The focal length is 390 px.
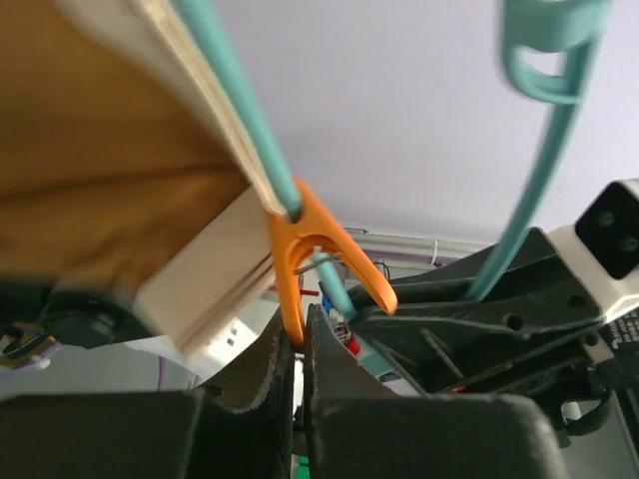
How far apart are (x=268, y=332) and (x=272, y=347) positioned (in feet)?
0.045

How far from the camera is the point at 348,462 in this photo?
0.098 feet

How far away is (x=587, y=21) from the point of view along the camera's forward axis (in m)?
0.084

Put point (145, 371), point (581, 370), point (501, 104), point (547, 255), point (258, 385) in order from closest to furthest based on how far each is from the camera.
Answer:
point (258, 385)
point (547, 255)
point (581, 370)
point (501, 104)
point (145, 371)

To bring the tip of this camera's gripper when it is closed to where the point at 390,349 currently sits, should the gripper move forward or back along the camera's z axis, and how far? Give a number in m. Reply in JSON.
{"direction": "forward", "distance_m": 0.051}

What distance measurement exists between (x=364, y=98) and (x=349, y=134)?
0.055m

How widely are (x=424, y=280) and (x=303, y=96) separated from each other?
35.3 centimetres

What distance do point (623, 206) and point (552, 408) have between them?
0.176 metres

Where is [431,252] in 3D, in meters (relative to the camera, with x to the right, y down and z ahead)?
(0.172, 0.017, 0.634)

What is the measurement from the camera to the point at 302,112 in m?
0.494

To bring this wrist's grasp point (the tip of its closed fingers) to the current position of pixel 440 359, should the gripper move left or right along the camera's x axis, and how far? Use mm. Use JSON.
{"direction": "right", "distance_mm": 71}

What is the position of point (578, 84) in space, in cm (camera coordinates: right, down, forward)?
(6.8, -4.3, 10.4)

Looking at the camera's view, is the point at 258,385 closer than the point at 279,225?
Yes

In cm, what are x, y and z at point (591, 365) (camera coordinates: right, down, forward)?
(13.7, 6.3, 19.8)

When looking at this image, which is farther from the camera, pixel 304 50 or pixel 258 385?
pixel 304 50

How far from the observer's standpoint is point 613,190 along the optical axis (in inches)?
8.05

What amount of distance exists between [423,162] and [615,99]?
0.728ft

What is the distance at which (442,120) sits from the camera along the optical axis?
47.9 cm

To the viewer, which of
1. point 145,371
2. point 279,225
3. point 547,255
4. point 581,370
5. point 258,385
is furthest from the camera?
point 145,371

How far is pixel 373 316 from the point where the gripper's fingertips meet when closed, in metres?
0.041

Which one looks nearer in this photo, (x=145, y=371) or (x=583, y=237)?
(x=583, y=237)

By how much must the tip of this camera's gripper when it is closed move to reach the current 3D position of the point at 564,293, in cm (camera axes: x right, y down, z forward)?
(12.9, 0.1, 4.6)

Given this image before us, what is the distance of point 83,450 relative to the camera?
0.030 metres

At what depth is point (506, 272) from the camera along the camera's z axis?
0.681ft

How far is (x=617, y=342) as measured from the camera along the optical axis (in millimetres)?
246

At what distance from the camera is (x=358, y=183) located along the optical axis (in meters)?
0.575

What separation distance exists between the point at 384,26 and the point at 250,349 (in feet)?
1.332
